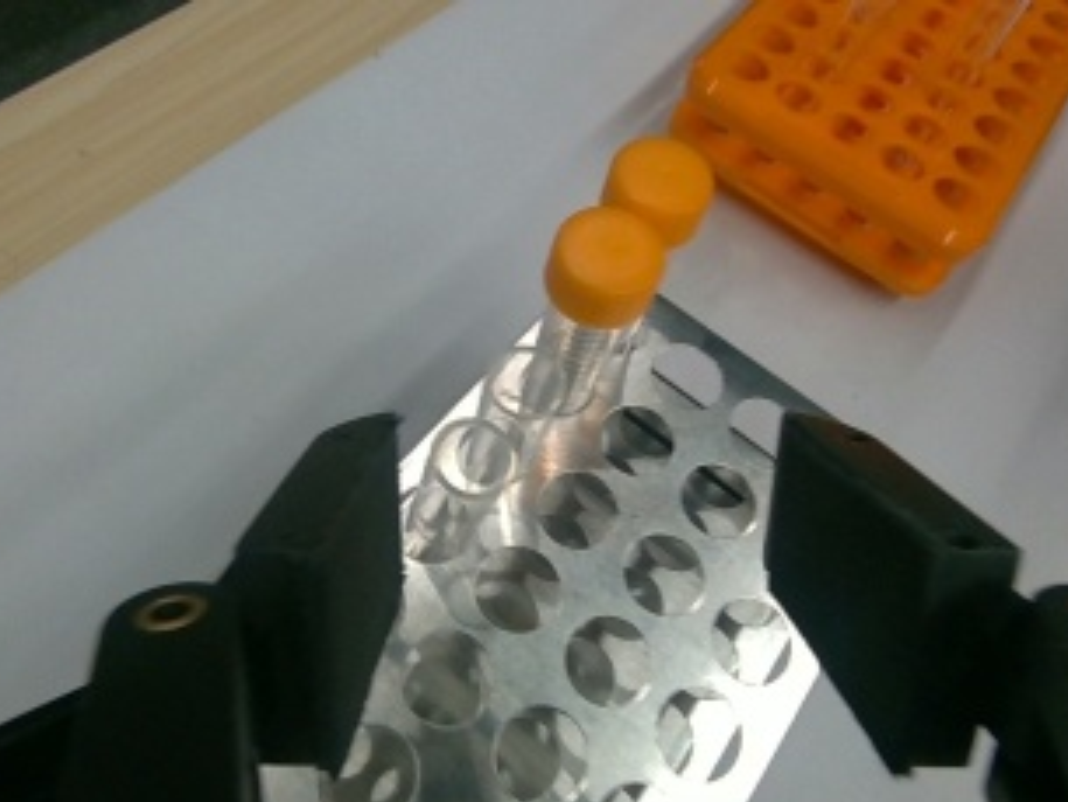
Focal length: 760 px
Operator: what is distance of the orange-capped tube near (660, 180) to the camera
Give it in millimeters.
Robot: 147 mm from the camera.
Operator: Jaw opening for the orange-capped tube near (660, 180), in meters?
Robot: Something like 0.021 m.
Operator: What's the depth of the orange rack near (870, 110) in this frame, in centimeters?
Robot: Somewhere near 29.4 cm.
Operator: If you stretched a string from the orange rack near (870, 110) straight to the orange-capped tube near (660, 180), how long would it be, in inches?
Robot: 7.7 in
